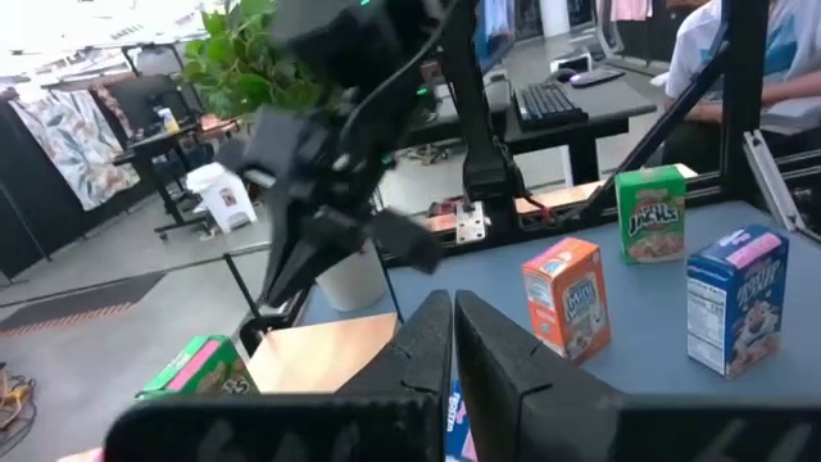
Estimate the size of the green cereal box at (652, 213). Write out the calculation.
Real span ≈ 12.5 cm
Opposite edges: (649, 168), (657, 260)
Span in pixels = √((657 − 649)² + (260 − 168)²) = 92 px
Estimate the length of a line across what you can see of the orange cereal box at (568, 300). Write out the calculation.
Real span ≈ 8.1 cm
Opposite edges: (529, 306), (605, 296)
Span in pixels = √((605 − 529)² + (306 − 296)²) = 77 px
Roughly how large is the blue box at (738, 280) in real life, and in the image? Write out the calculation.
Real span ≈ 13.4 cm
Opposite edges: (738, 230), (738, 374)
Span in pixels = 374 − 230 = 144 px
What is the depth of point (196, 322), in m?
2.419
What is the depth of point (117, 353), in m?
2.352
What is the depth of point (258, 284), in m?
2.631
